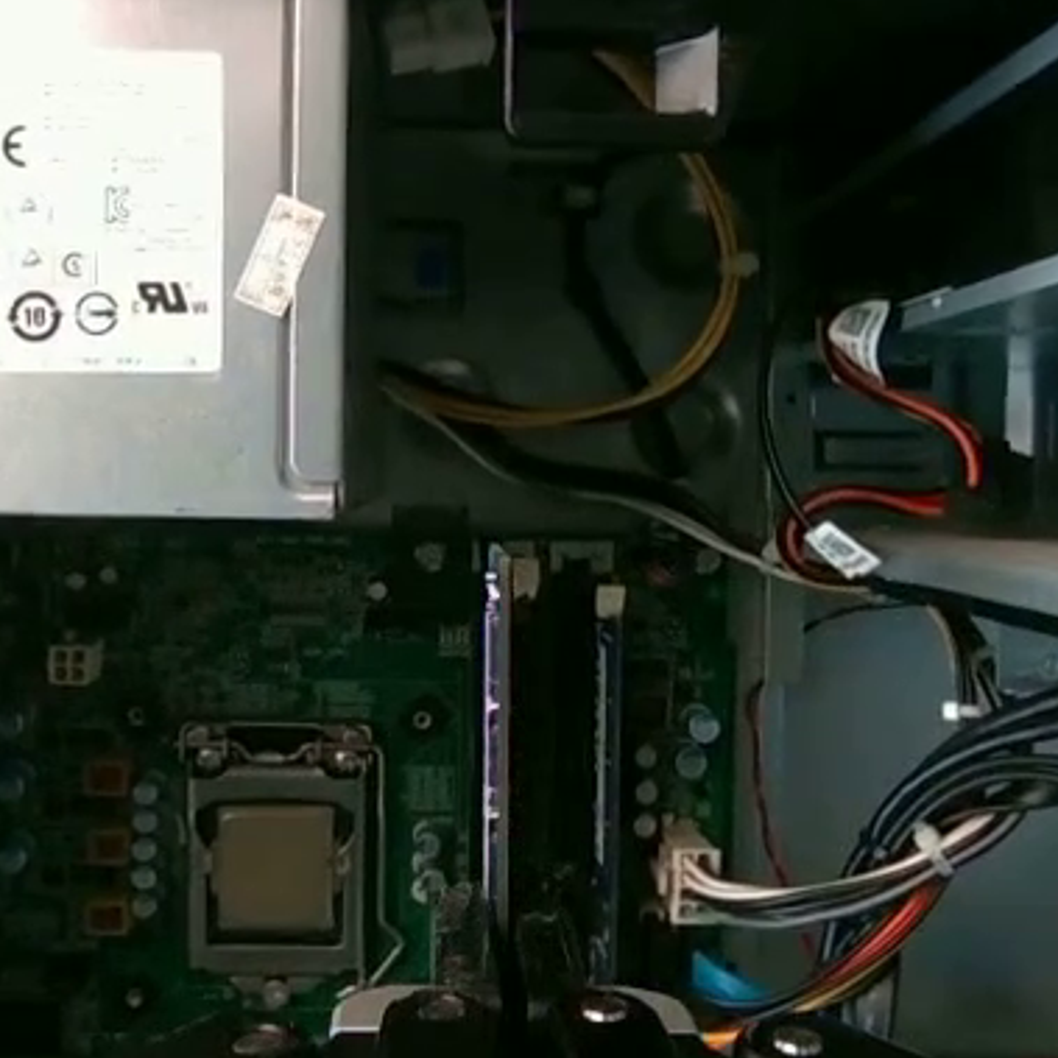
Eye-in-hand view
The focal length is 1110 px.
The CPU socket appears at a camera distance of 28.5 cm.
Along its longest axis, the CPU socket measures 6.5 cm.
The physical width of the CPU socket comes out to 4.6 cm.
